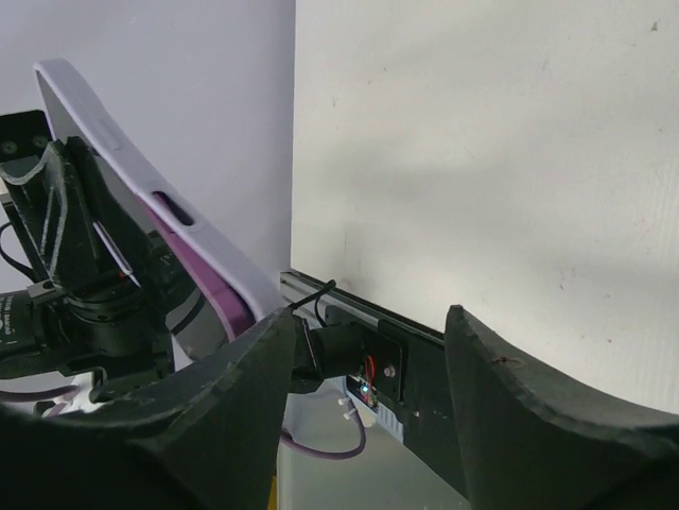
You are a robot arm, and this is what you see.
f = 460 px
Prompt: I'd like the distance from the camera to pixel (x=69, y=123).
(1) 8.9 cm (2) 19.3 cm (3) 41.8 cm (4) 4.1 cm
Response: 2

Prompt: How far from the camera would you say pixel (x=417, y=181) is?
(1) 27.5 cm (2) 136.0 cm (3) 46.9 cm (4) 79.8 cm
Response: 3

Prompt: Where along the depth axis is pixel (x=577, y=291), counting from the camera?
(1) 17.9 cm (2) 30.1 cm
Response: 2

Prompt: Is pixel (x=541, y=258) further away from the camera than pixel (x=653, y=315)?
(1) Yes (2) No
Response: 1

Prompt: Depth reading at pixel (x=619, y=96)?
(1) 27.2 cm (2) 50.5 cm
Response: 1

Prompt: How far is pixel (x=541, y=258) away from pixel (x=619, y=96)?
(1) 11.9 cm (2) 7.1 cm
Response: 1

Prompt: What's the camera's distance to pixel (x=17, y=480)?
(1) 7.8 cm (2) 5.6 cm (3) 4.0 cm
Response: 3

